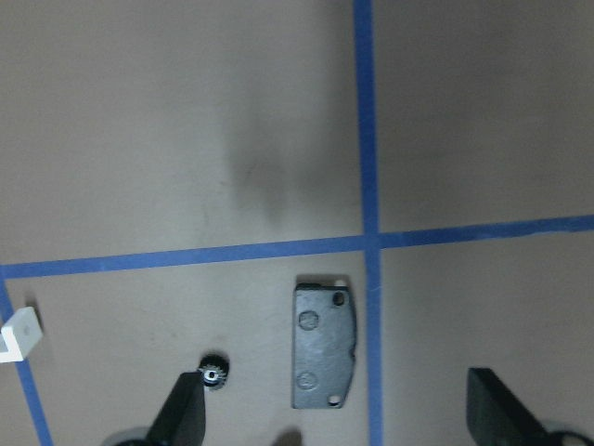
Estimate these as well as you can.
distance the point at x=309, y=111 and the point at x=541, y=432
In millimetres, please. 187
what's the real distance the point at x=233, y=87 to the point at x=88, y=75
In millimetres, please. 81
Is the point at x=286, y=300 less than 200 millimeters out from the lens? No.
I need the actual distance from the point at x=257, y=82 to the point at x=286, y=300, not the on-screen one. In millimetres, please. 135
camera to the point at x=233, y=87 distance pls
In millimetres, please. 241
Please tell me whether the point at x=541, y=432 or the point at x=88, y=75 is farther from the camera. point at x=88, y=75
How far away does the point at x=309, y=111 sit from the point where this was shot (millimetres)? 244
